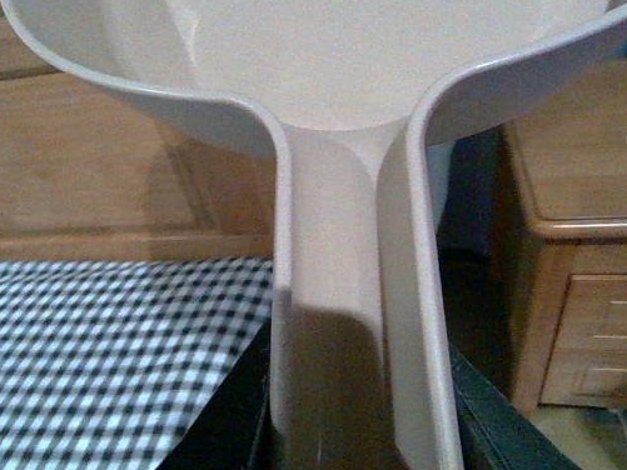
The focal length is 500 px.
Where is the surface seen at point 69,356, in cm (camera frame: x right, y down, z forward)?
(-26.8, 13.4, 54.1)

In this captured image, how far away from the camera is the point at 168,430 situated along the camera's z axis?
44.9cm

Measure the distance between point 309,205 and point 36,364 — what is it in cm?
55.3

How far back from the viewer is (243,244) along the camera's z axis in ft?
2.062

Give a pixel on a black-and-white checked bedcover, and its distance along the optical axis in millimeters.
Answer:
[53, 364], 536 millimeters

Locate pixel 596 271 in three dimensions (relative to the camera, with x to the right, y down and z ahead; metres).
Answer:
(0.325, 0.042, 0.578)

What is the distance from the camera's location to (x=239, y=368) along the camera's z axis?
0.273ft

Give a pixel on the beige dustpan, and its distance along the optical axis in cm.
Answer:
(378, 25), 18.4 cm

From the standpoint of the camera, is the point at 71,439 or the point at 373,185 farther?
the point at 71,439

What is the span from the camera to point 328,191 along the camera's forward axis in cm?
10.7

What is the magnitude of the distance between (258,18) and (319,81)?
4.0 centimetres

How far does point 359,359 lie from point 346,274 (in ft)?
0.055

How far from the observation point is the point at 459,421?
0.255ft

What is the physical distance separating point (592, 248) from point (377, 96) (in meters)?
0.480

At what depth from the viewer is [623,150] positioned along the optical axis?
62.4 centimetres

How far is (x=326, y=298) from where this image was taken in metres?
0.095

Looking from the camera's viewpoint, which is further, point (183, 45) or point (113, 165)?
point (113, 165)

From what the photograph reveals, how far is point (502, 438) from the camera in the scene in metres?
0.072
